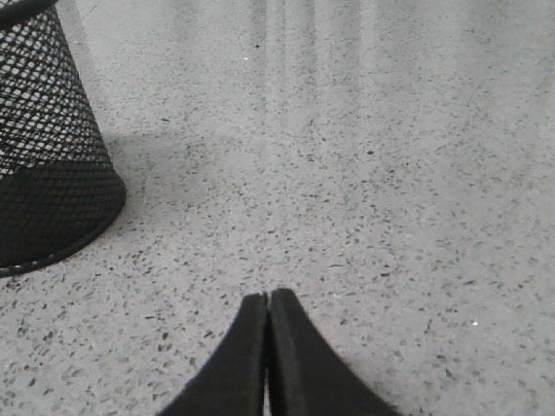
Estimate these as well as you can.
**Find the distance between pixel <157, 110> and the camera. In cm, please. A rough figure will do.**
30 cm, roughly.

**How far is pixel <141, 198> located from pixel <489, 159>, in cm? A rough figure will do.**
Approximately 16 cm.

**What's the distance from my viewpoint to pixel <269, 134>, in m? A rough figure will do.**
Roughly 0.26 m.

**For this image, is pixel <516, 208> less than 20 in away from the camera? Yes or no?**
yes

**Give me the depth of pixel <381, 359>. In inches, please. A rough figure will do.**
About 6 in.

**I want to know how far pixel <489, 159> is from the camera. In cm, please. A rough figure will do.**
Close to 22 cm.

